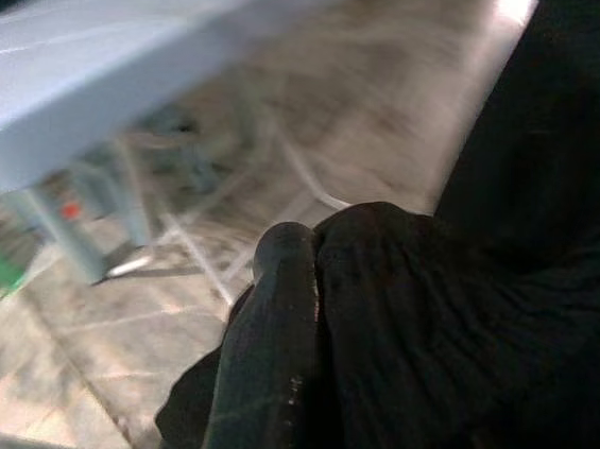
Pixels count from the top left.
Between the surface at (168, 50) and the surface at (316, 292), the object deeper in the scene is the surface at (168, 50).
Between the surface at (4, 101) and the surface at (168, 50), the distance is 4.8 inches.
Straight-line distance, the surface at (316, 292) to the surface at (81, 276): 48.9 inches.
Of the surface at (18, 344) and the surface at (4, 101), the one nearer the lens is the surface at (4, 101).
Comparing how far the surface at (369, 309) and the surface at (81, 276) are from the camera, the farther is the surface at (81, 276).
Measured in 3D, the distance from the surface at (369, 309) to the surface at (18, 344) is 48.3 inches.
